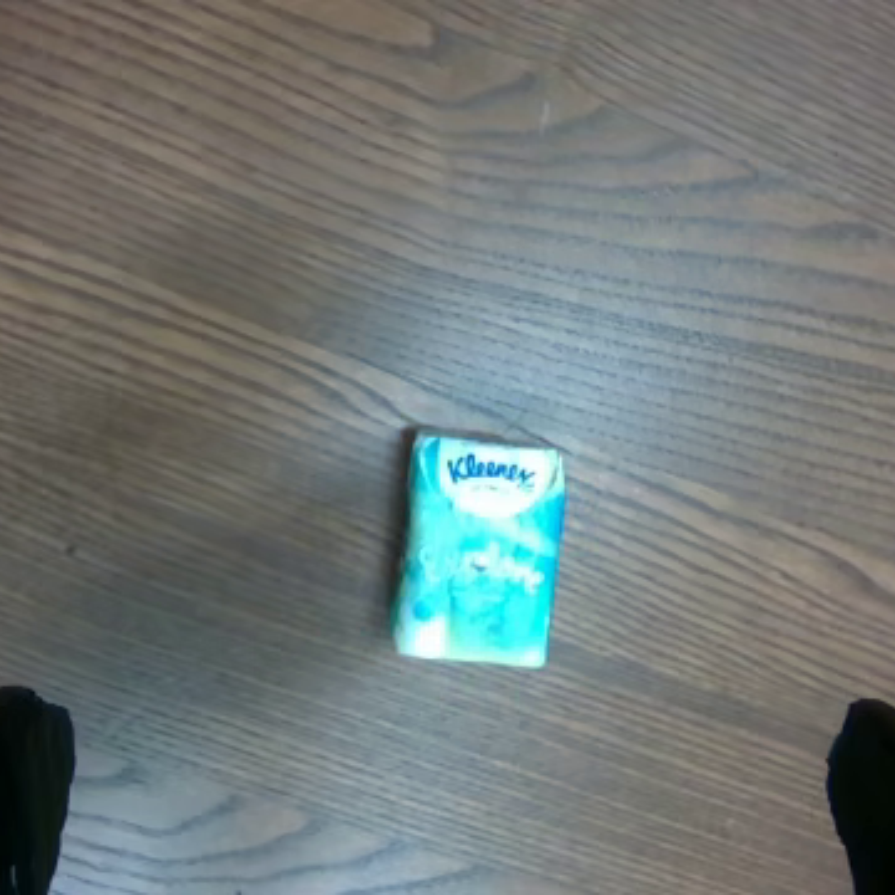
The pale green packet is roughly 4.9 centimeters across.
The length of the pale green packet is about 7.4 centimeters.
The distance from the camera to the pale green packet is 26.9 centimeters.
